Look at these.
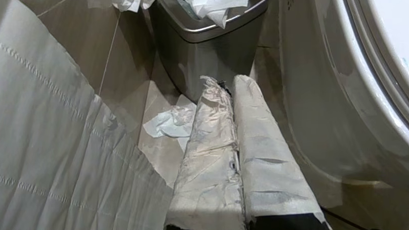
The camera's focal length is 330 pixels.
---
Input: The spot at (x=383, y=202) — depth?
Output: 73.5 cm
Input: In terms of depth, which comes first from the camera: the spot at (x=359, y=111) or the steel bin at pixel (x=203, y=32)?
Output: the spot at (x=359, y=111)
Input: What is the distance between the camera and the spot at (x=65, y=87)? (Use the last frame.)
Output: 18.8 cm
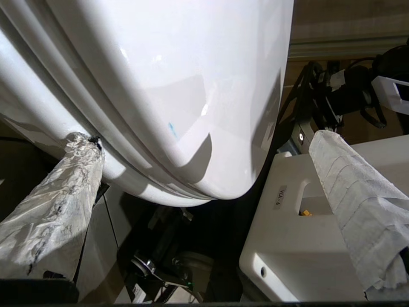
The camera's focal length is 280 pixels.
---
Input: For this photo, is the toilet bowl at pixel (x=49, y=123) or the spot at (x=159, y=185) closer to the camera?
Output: the toilet bowl at pixel (x=49, y=123)
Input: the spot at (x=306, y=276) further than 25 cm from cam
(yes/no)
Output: yes
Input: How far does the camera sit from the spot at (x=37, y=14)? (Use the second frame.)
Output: 7.7 cm
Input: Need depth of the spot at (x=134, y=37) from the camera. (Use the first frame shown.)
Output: 64.2 cm
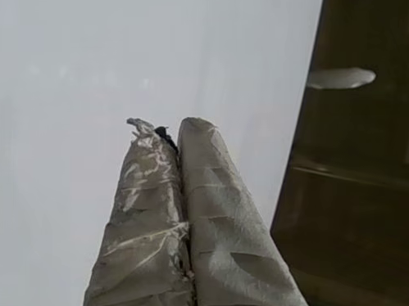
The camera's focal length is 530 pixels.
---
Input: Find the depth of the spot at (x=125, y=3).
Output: 29.2 cm
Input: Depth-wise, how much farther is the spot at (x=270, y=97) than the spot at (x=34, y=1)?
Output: 26.6 cm
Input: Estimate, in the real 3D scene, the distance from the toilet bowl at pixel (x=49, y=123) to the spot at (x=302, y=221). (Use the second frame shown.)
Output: 27.8 cm
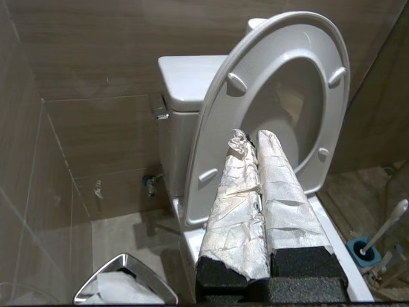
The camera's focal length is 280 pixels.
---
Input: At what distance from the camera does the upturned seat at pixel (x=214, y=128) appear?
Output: 49.7 cm
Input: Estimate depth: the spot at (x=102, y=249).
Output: 105.2 cm
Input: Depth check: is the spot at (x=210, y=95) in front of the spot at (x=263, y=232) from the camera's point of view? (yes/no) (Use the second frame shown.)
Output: yes
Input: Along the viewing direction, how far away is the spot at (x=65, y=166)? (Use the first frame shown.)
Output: 20.5 cm
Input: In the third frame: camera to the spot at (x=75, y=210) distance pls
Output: 28.5 cm
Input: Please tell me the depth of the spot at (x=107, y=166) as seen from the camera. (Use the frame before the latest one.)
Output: 30.2 cm
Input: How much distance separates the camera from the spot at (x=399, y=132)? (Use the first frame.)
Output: 32.4 cm
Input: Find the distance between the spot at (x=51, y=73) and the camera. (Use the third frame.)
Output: 25.2 cm
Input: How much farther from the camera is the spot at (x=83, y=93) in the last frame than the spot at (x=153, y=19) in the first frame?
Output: 9.7 cm
